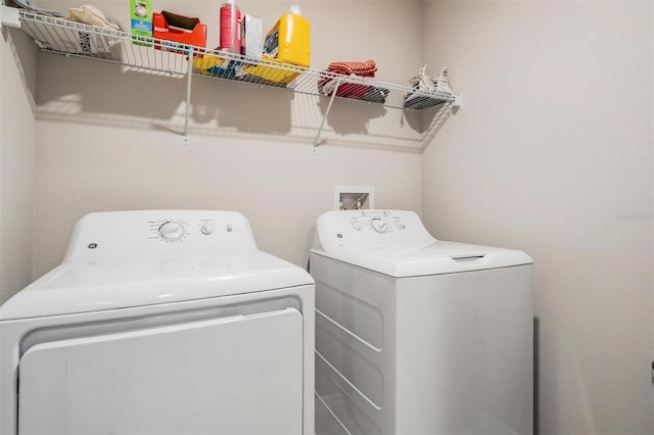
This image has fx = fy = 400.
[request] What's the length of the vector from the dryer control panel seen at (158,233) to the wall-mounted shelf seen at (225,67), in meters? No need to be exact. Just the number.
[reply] 0.6
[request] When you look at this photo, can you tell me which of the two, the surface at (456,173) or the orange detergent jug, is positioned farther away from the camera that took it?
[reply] surface at (456,173)
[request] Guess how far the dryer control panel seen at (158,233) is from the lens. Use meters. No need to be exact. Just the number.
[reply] 1.3
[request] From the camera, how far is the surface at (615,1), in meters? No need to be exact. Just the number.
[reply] 1.2
